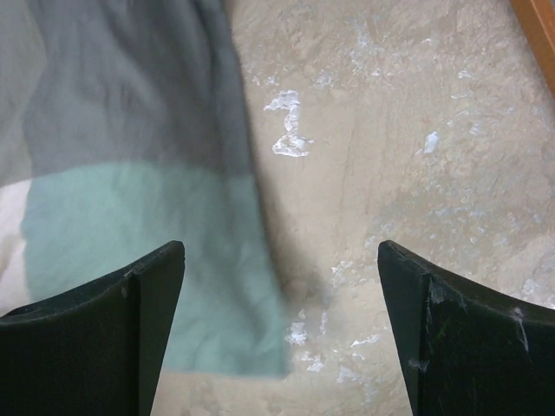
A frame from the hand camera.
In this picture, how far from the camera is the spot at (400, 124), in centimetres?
26.2 centimetres

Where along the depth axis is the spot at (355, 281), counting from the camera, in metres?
0.281 metres

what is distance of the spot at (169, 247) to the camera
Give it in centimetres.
13.5 centimetres

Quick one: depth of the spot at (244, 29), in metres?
0.309 metres

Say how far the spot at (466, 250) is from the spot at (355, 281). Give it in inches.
3.4 inches

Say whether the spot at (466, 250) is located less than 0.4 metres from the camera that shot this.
yes

